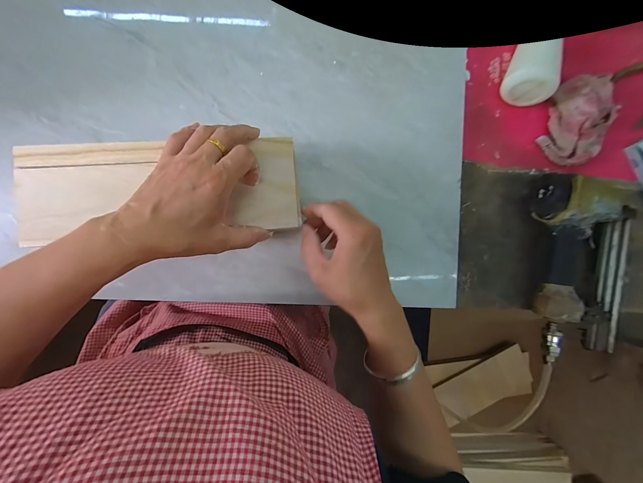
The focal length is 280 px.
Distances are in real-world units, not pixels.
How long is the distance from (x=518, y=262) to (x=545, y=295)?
53 mm

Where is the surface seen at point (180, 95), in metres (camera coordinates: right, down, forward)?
(-0.180, -0.186, 0.353)

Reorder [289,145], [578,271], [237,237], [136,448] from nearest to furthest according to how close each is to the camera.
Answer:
1. [136,448]
2. [237,237]
3. [289,145]
4. [578,271]

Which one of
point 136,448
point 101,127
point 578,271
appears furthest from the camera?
point 578,271

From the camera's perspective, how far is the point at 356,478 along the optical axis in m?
0.170

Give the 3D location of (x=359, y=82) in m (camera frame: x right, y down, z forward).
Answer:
(0.052, -0.216, 0.378)

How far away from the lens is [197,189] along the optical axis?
9.38 inches

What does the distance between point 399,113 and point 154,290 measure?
394 millimetres

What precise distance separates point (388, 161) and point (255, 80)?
20.5 centimetres

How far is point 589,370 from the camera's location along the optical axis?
1.995 ft

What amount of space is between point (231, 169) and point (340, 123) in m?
0.189

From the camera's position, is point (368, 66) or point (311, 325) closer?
point (368, 66)

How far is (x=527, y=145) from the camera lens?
1.365ft

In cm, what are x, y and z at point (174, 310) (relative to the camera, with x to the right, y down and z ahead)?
(-20.2, 9.4, 38.2)

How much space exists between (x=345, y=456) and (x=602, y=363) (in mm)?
719

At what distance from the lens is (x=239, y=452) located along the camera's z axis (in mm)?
150

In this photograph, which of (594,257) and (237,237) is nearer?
(237,237)

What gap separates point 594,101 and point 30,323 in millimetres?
682

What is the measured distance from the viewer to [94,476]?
127 mm

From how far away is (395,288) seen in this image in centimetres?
38.0

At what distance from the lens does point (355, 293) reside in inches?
10.36

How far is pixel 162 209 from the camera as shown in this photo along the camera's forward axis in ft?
0.761

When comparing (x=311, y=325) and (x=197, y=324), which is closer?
(x=197, y=324)
